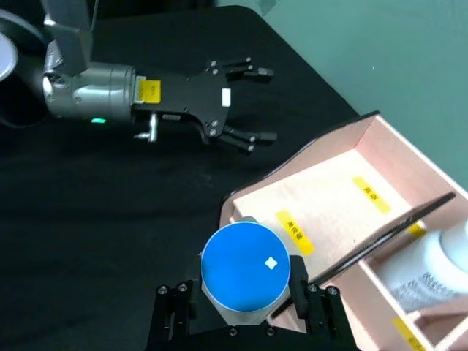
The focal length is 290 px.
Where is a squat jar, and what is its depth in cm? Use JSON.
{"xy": [245, 271], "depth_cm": 15.3}
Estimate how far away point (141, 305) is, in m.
0.301
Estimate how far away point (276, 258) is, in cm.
15.5
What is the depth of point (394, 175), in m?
0.313
